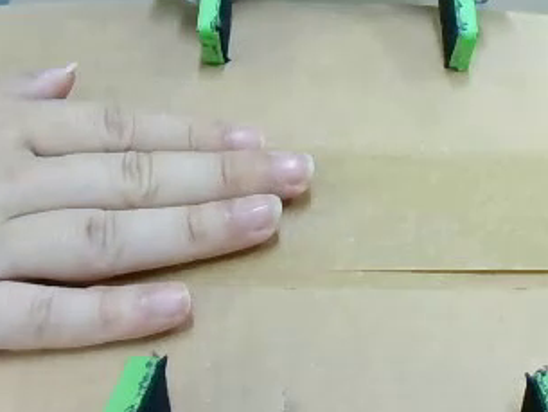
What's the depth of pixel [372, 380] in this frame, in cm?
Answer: ~14.2 cm
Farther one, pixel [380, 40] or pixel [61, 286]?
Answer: Pixel [380, 40]
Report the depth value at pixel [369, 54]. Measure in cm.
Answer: ~23.5 cm
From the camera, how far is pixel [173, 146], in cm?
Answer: ~18.9 cm
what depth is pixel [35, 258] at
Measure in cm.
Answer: ~16.0 cm
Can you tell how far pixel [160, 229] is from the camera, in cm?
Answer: ~17.0 cm
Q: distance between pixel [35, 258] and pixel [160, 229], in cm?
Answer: ~3.4 cm
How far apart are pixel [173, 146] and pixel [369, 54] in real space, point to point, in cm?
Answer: ~8.8 cm
